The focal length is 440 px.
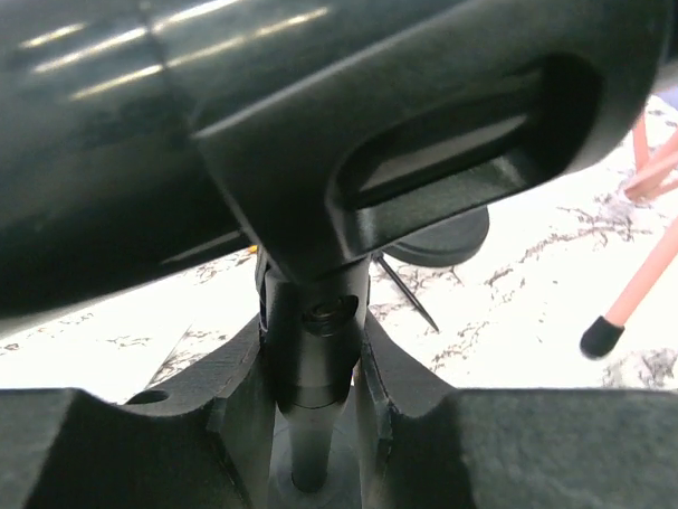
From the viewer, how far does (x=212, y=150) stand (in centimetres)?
5.3

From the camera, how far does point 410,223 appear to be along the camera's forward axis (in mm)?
69

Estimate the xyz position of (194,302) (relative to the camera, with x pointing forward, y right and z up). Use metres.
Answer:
(0.288, -0.095, -0.032)

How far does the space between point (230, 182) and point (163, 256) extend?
16mm

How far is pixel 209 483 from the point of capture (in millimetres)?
64

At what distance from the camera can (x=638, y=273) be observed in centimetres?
27.9

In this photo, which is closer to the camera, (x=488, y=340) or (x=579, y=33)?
(x=579, y=33)

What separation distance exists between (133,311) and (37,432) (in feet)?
0.88

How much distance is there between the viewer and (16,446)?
31mm

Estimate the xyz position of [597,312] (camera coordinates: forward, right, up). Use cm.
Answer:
(32.6, 19.4, -4.4)

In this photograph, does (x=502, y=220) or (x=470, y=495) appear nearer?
(x=470, y=495)

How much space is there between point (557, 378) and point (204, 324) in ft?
0.77

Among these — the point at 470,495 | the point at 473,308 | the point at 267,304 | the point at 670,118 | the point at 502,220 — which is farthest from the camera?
the point at 670,118

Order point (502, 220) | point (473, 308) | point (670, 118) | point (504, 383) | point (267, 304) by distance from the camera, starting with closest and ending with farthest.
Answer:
point (267, 304) → point (504, 383) → point (473, 308) → point (502, 220) → point (670, 118)

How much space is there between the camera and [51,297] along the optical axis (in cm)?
6.2

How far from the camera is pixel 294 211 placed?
0.199ft

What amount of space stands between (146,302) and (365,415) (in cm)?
23.4

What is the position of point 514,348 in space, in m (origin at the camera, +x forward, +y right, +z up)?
(0.297, 0.120, -0.064)

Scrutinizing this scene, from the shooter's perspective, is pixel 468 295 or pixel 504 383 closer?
pixel 504 383

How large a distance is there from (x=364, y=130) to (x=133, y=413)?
41mm

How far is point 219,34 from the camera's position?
49 millimetres

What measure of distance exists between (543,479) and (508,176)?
0.156 ft

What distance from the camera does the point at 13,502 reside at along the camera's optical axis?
31 millimetres
